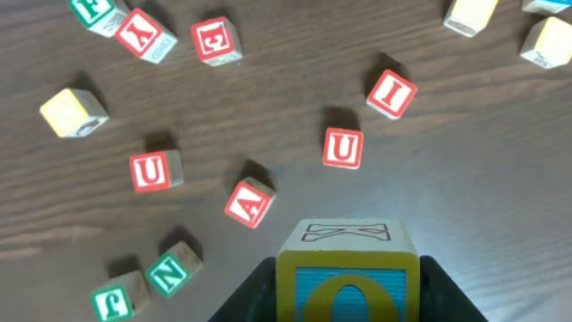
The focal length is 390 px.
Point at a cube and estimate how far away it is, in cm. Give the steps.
Position in the image: (346, 261)
Edges: (275, 288), (419, 288)
Apparent size = 419 - 275 = 144 px
Actual size: about 2.9 cm
Distance = focal length * actual size / apparent size = 390 * 2.9 / 144 = 7.9 cm
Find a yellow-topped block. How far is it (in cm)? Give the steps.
Position in the image: (472, 10)
Edges: (453, 1), (488, 19)
Apparent size = sqrt((488 - 453)^2 + (19 - 1)^2) = 39 px
Actual size: about 3.2 cm
Distance = focal length * actual size / apparent size = 390 * 3.2 / 39 = 32.0 cm
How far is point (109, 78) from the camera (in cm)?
34.5
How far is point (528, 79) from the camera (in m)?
0.344
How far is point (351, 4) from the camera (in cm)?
34.2
